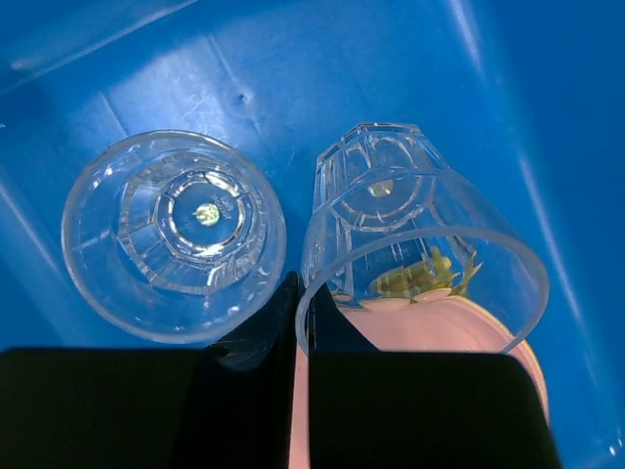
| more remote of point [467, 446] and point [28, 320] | point [28, 320] |
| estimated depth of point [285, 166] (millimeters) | 232 |
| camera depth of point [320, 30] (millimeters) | 221 |
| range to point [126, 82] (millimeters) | 209 |
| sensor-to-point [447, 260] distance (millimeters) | 229 |
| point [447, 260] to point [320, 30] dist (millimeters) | 154 |
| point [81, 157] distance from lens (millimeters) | 212 |
